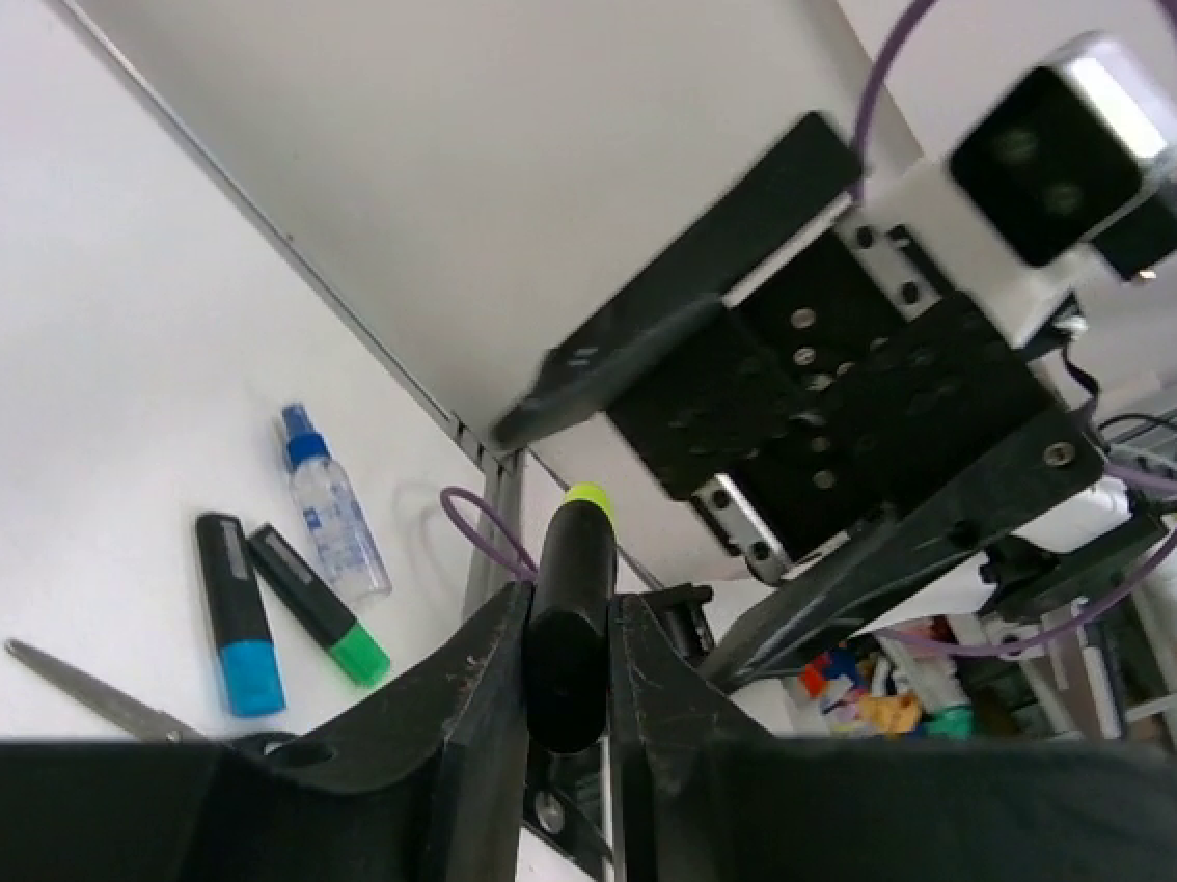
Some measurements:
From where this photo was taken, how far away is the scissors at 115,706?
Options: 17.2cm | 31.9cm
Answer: 31.9cm
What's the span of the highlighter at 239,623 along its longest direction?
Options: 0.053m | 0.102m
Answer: 0.102m
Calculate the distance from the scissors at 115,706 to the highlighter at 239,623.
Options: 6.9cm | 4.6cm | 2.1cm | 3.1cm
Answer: 6.9cm
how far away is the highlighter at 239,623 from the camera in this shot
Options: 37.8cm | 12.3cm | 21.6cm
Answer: 37.8cm
